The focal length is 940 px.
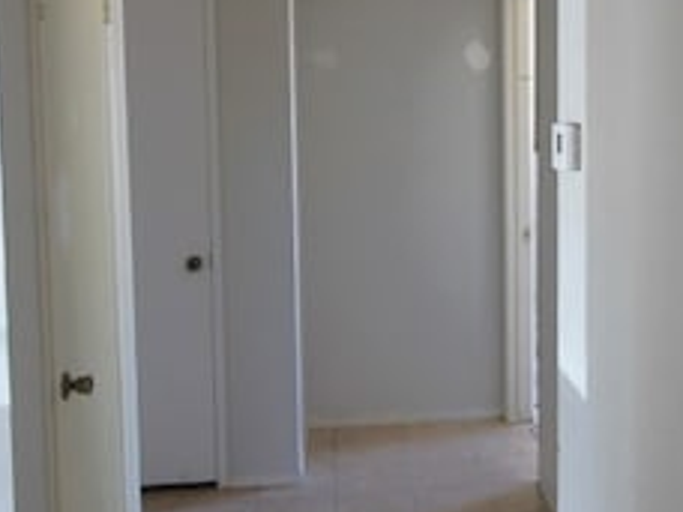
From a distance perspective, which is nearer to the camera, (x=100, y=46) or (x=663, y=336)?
(x=663, y=336)

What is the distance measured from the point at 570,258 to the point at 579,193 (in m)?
0.26

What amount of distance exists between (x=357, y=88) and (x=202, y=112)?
0.97 meters

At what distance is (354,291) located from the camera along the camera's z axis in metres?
4.82

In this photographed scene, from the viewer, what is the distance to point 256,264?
4071 millimetres

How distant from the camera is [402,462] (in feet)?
14.4

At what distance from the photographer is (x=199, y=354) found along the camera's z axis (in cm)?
414

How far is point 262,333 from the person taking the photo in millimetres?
4116

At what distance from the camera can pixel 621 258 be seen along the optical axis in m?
1.55

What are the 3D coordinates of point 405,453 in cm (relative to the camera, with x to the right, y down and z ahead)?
(32, 91, 449)

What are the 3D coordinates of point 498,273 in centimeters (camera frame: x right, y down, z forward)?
(81, 9, 476)

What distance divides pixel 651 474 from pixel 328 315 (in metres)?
3.44

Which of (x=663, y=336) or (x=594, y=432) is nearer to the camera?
(x=663, y=336)

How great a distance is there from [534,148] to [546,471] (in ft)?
4.67

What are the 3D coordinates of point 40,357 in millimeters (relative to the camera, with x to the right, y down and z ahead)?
(-642, 216, 2257)

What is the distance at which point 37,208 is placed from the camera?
87.4 inches

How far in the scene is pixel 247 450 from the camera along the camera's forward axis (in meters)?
4.19

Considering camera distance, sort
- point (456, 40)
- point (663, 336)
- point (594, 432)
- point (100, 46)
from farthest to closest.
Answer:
point (456, 40) > point (100, 46) > point (594, 432) > point (663, 336)

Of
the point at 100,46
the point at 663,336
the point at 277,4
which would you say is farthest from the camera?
the point at 277,4

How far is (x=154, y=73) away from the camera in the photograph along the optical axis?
3.98 meters

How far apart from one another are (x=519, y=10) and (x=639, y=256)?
10.8 feet

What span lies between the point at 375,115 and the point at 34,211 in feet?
8.83
